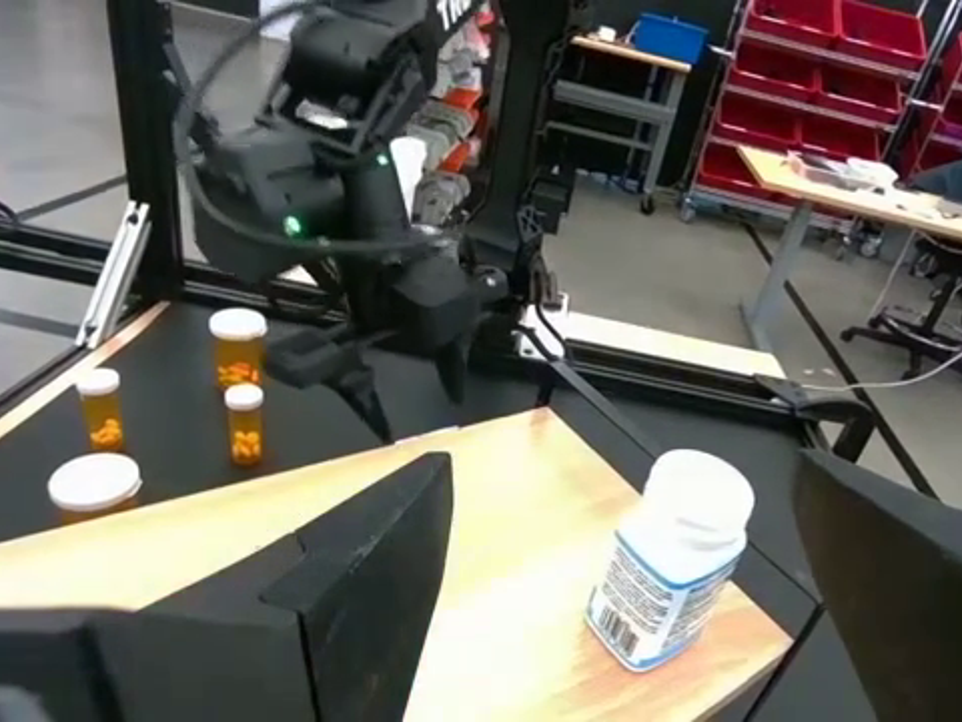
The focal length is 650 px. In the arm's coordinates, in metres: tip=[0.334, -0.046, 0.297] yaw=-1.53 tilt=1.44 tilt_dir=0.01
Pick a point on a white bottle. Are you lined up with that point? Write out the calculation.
White bottle: at (682, 534)
Going straight down, the gripper lands: below the picture
Error right in the picture ≈ 0.054 m
Error up in the picture ≈ 0.091 m
Picture right, in the arm's axes = (cos(yaw), sin(yaw)) = (cos(-1.53), sin(-1.53)) = (0.041, -0.999)
Picture up, in the arm's axes = (-sin(yaw), cos(yaw)) = (0.999, 0.041)
Move = error right × picture right + error up × picture up = 0.054 × (0.041, -0.999) + 0.091 × (0.999, 0.041) = (0.093, -0.050) m
Goal = tip + move = (0.334, -0.046) + (0.093, -0.050) = (0.427, -0.096) m
Length of the move = √(0.093² + (-0.050)²) = 0.106 m
Lined up (within 0.02 m)? 0.106 ≥ 0.02, so no
